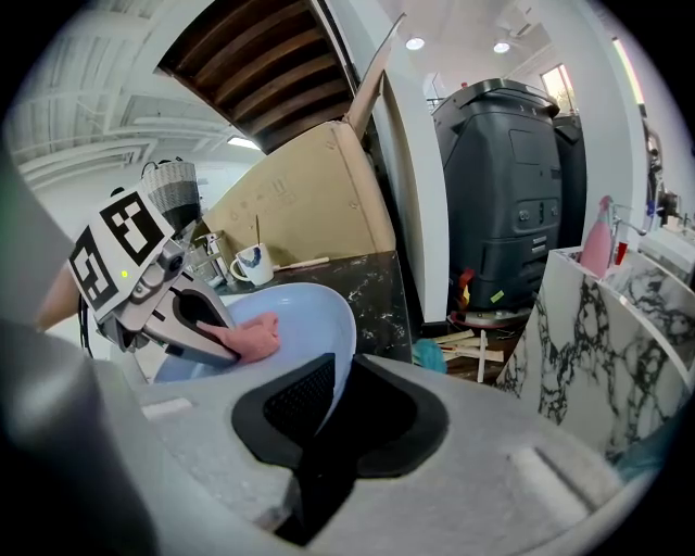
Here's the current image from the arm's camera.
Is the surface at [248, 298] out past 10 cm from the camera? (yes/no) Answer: yes
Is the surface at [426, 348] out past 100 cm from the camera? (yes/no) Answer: no
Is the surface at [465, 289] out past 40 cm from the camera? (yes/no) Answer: yes
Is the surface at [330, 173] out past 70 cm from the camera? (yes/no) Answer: no
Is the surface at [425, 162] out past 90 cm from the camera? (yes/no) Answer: no
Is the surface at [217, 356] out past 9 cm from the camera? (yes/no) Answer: yes
